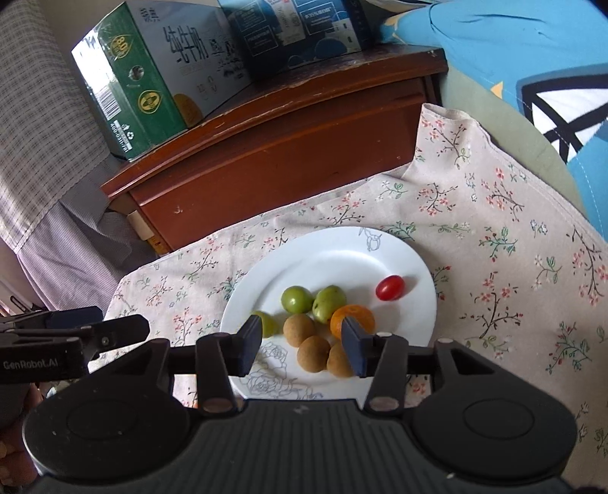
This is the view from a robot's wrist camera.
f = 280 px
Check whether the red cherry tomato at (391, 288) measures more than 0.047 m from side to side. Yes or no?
no

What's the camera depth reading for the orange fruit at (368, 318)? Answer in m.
0.210 m

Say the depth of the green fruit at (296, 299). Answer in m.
0.247 m

